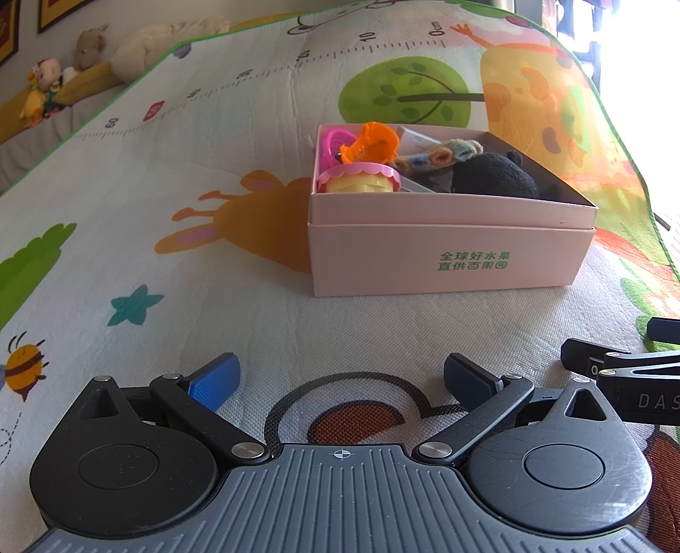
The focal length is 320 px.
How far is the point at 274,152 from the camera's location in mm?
373

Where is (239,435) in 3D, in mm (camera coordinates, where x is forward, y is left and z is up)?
(67, 24, -37)

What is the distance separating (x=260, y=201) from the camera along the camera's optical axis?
12.44 inches

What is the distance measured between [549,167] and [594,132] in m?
0.131

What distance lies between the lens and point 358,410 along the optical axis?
138 millimetres

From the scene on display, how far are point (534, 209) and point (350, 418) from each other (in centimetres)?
15.8

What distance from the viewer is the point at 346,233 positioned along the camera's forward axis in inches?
6.66

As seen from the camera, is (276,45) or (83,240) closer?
(83,240)

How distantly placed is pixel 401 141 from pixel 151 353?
0.265 meters

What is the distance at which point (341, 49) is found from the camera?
361 mm

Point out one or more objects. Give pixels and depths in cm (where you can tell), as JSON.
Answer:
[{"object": "pink frill", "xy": [360, 169], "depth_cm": 18.3}, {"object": "colourful play mat", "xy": [170, 213], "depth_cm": 30.3}, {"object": "pink ring toy", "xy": [334, 143]}, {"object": "pink cardboard box", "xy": [446, 260], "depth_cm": 18.3}, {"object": "black plush toy", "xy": [493, 177], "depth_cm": 20.8}, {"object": "knitted strip", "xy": [438, 153], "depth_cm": 21.3}]

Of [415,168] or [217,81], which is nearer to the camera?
[415,168]

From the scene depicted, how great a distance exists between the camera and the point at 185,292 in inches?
7.93

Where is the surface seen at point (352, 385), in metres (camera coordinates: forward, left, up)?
(0.149, -0.006, -0.050)

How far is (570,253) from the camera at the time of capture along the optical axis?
7.18 inches

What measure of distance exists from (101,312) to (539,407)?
25.8 cm

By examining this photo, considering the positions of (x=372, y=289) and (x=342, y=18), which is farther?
(x=342, y=18)

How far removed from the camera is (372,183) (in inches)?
7.36
